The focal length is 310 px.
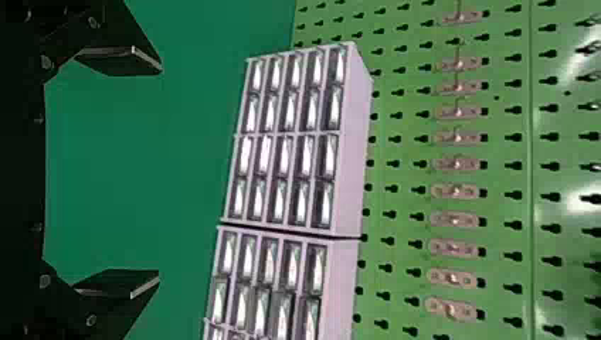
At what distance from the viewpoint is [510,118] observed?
0.525m

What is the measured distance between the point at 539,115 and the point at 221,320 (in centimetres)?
63.4

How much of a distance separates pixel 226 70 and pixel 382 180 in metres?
0.365

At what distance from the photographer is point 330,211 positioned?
0.475m

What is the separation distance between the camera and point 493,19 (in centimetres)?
57.0

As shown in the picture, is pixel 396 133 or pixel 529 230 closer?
pixel 529 230

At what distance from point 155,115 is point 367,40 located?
0.477 m

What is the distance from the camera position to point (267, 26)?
26.52 inches

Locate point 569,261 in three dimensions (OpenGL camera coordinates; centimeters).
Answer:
(40.1, -13.3, -45.5)

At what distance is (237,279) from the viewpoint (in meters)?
0.513

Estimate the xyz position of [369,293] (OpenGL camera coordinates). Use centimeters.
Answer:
(12.5, -22.5, -56.7)

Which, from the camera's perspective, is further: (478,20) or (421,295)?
(478,20)

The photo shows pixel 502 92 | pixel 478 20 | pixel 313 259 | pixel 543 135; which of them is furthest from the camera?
pixel 478 20

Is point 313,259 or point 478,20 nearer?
point 313,259

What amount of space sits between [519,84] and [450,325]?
437mm

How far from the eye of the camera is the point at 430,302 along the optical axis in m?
0.521

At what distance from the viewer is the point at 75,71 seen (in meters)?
0.355

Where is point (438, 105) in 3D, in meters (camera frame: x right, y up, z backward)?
(0.261, 0.129, -0.583)

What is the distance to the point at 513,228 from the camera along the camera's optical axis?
1.657 feet

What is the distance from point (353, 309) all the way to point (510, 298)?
0.258 metres

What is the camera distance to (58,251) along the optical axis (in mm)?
348

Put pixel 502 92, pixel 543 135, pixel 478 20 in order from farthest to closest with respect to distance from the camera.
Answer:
pixel 478 20, pixel 502 92, pixel 543 135

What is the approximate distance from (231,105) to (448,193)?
0.430 m
